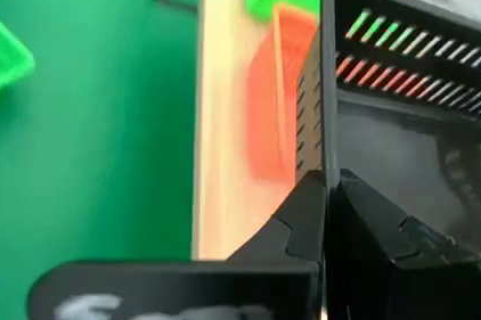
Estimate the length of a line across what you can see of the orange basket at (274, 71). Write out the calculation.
Real size ≈ 11.0 cm
Edge pixels: (263, 177), (288, 6)
Apparent size = √((288 - 263)² + (177 - 6)²) = 173 px
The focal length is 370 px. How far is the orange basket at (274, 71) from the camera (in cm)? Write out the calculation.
Distance from the camera = focal length · real size / apparent size = 370 · 11.0 / 173 = 23.5 cm
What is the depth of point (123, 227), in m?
0.320
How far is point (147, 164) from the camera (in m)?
0.348
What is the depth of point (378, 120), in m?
0.184
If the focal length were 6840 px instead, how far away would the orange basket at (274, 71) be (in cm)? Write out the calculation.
Distance from the camera = focal length · real size / apparent size = 6840 · 11.0 / 173 = 434.9 cm
